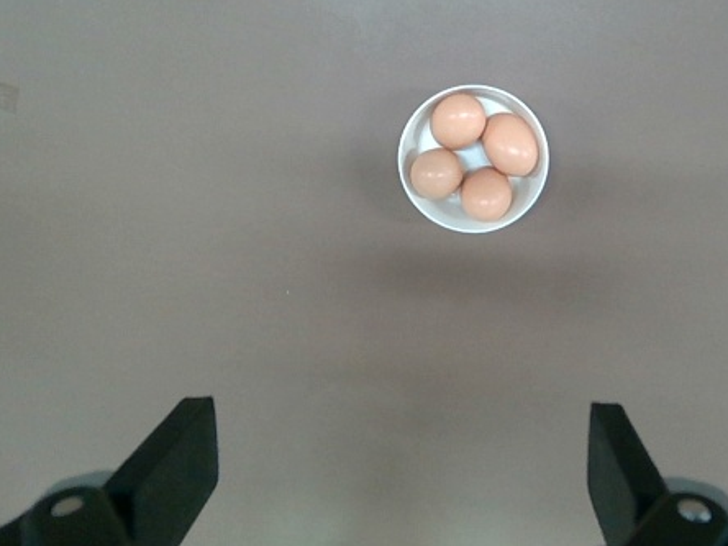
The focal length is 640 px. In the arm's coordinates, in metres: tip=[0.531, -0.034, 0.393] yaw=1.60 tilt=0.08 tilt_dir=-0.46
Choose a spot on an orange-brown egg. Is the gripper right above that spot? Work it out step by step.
Orange-brown egg: at (509, 141)
Spot straight below the gripper: (448, 177)
Error right in the picture ≈ 0.048 m
Error up in the picture ≈ 0.029 m
Picture right, in the arm's axes = (cos(yaw), sin(yaw)) = (cos(1.60), sin(1.60)) = (-0.029, 1.000)
Picture up, in the arm's axes = (-sin(yaw), cos(yaw)) = (-1.000, -0.029)
Move = error right · picture right + error up · picture up = 0.048 · (-0.029, 1.000) + 0.029 · (-1.000, -0.029) = (-0.030, 0.047) m
Goal = tip + move = (0.531, -0.034) + (-0.030, 0.047) = (0.501, 0.013) m
Distance to move = √((-0.030)² + 0.047²) = 0.056 m
Lined up (within 0.02 m)? 0.056 ≥ 0.02, so no
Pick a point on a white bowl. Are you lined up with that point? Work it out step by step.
White bowl: at (448, 213)
Spot straight below the gripper: (448, 177)
Error right in the picture ≈ -0.001 m
Error up in the picture ≈ -0.032 m
Picture right, in the arm's axes = (cos(yaw), sin(yaw)) = (cos(1.60), sin(1.60)) = (-0.029, 1.000)
Picture up, in the arm's axes = (-sin(yaw), cos(yaw)) = (-1.000, -0.029)
Move = error right · picture right + error up · picture up = -0.001 · (-0.029, 1.000) + (-0.032) · (-1.000, -0.029) = (0.032, 0.000) m
Goal = tip + move = (0.531, -0.034) + (0.032, 0.000) = (0.563, -0.034) m
Distance to move = √(0.032² + 0.000²) = 0.032 m
Lined up (within 0.02 m)? 0.032 ≥ 0.02, so no
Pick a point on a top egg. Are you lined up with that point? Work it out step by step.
Top egg: at (458, 117)
Spot straight below the gripper: (448, 177)
Error right in the picture ≈ 0.007 m
Error up in the picture ≈ 0.049 m
Picture right, in the arm's axes = (cos(yaw), sin(yaw)) = (cos(1.60), sin(1.60)) = (-0.029, 1.000)
Picture up, in the arm's axes = (-sin(yaw), cos(yaw)) = (-1.000, -0.029)
Move = error right · picture right + error up · picture up = 0.007 · (-0.029, 1.000) + 0.049 · (-1.000, -0.029) = (-0.049, 0.006) m
Goal = tip + move = (0.531, -0.034) + (-0.049, 0.006) = (0.482, -0.028) m
Distance to move = √((-0.049)² + 0.006²) = 0.049 m
Lined up (within 0.02 m)? 0.049 ≥ 0.02, so no
